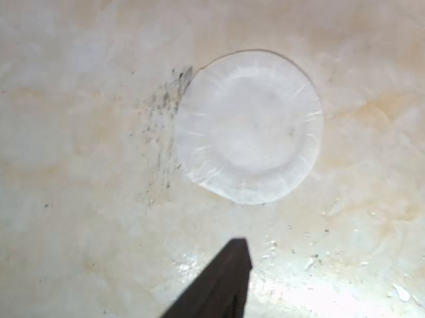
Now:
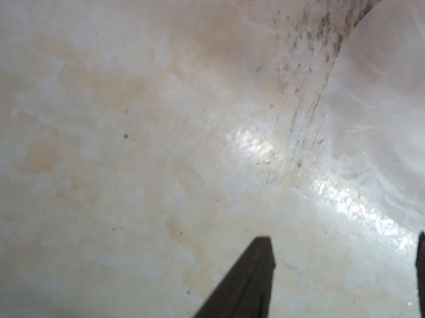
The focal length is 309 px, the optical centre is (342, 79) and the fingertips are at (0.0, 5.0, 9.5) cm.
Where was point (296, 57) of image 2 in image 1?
[153, 121]
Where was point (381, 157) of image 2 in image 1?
[217, 162]
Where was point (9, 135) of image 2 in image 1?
out of view
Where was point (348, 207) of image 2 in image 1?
[206, 203]
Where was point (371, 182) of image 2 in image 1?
[215, 180]
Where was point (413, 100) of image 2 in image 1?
[227, 124]
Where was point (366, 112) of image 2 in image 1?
[201, 139]
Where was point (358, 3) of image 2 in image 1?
[182, 82]
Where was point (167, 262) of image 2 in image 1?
[84, 293]
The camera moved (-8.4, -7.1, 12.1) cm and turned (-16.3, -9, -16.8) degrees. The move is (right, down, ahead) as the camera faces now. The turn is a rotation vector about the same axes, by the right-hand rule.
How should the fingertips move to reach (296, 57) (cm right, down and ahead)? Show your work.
Match in image 1: (153, 121)
Lens distortion: small
Without the rotation = (153, 121) rotated by (16.3, 9, 16.8) degrees = (219, -13)
Parallax in x = 219 - 296 = -77 px
Pixels from centre = 219 - 342 = -123 px
Depth = (focal length * move right - pixels from centre * move ahead) / parallax = (309 * (-8.4) - (-123) * 12.1) / (-77) = (-2595.6 - (-1488.3)) / (-77) = -1107.3 / (-77) = 14.4 cm
Right of the camera = (x - centre x) * depth / focal length = (296 - 342) * 14.4 / 309 = -2.1 cm
Down from the camera = (y - centre y) * depth / focal length = (57 - 79) * 14.4 / 309 = -1.0 cm
From the fingertips = (right, down, depth) - fingertips = (-2.1, -1.0, 14.4) - (0.0, 5.0, 9.5) = (-2.1, -6.0, 4.9) cm
Between the fingers? no
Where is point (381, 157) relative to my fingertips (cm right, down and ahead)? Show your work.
Match in image 1: (217, 162)
Lens distortion: small
Without the rotation = (217, 162) rotated by (16.3, 9, 16.8) degrees = (267, 42)
Parallax in y = 42 - 157 = -115 px
Pixels from centre = 42 - 79 = -37 px
Depth = (focal length * move down - pixels from centre * move ahead) / parallax = (309 * (-7.1) - (-37) * 12.1) / (-115) = (-2193.9 - (-447.7)) / (-115) = -1746.2 / (-115) = 15.2 cm
Right of the camera: about 1.9 cm
Down from the camera: about 3.6 cm
From the fingertips = (right, down, depth) - fingertips = (1.9, 3.6, 15.2) - (0.0, 5.0, 9.5) = (1.9, -1.4, 5.7) cm
Between the fingers? no
